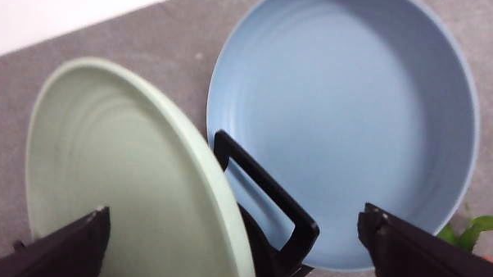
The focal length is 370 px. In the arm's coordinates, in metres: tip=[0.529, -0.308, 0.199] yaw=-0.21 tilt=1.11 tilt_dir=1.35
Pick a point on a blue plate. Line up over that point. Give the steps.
Blue plate: pixel (342, 86)
Where the gripper would land: (236, 233)
Error right in the image ~ 0.078 m
Error up in the image ~ 0.142 m
Image right, in the arm's axes = (cos(yaw), sin(yaw)) = (cos(-0.21), sin(-0.21)) = (0.978, -0.208)
Image up, in the arm's axes = (-sin(yaw), cos(yaw)) = (0.208, 0.978)
Move = error right * image right + error up * image up = 0.078 * (0.978, -0.208) + 0.142 * (0.208, 0.978) = (0.106, 0.123) m
New position = tip + move = (0.529, -0.308) + (0.106, 0.123) = (0.635, -0.185) m
Distance to move = sqrt(0.106**2 + 0.123**2) = 0.162 m
Lined up to begin with (within 0.02 m)? 0.162 >= 0.02, so no
